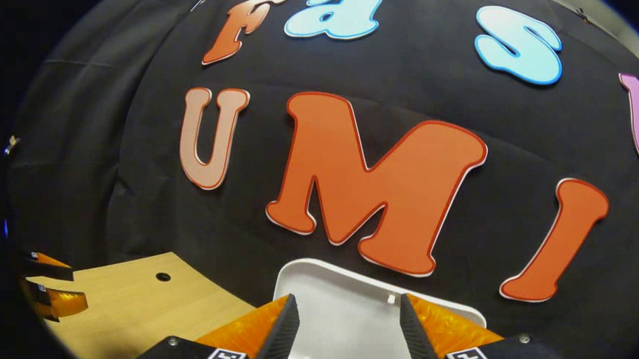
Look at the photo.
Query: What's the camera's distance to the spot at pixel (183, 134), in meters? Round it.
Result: I'd estimate 0.62 m.
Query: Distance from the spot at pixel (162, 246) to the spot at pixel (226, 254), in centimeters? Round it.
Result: Close to 40 cm.
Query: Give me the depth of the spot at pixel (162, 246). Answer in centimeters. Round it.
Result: Around 74 cm.
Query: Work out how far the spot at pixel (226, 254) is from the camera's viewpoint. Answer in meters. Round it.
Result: That's 0.59 m.
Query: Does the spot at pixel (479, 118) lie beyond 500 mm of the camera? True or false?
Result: false
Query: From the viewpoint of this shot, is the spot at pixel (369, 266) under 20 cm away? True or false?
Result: false
